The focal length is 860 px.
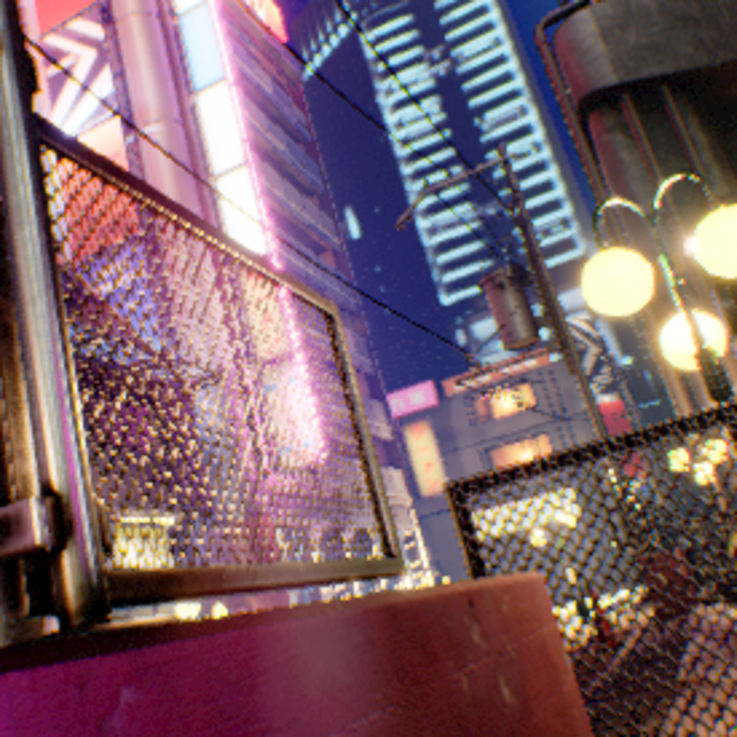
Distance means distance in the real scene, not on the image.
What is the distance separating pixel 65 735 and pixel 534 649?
7.11ft

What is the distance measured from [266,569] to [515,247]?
7834 cm

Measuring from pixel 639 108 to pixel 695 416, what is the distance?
466 inches

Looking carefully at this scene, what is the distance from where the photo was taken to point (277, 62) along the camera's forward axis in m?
41.9

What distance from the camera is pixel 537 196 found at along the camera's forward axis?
78958 millimetres

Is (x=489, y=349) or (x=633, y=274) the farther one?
(x=489, y=349)

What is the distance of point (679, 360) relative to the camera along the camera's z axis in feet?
14.0

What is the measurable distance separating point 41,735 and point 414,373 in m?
79.2

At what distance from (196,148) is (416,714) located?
1123 inches

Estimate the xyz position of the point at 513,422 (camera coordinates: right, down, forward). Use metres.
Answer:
(7.50, 2.84, 47.80)

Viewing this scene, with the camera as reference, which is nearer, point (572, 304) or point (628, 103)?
point (628, 103)

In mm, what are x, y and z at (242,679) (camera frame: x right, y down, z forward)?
(-164, 391, 1076)

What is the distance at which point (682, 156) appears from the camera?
1350cm

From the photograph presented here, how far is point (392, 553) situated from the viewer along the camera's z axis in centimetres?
341

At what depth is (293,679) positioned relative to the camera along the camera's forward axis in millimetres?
1203

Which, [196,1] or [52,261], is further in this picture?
[196,1]

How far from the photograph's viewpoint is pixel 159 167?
27.5 m

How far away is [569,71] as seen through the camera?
14.2 meters

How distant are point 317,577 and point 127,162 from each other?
86.8ft

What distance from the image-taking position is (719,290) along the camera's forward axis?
9.10m

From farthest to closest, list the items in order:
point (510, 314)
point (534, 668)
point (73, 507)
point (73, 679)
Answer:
point (510, 314) > point (534, 668) > point (73, 507) > point (73, 679)

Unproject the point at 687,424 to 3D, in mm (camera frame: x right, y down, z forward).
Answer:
(1167, 206, 3395)

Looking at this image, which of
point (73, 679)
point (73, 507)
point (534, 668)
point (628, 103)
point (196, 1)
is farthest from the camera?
point (196, 1)
